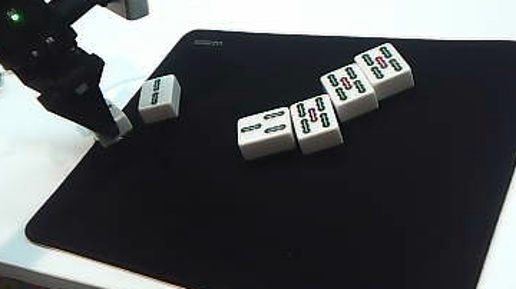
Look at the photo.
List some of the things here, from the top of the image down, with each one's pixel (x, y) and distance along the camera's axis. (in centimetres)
1. white mahjong tile: [383, 66]; 52.0 cm
2. white mahjong tile: [351, 95]; 50.8 cm
3. white mahjong tile: [159, 98]; 58.8 cm
4. white mahjong tile: [270, 132]; 50.7 cm

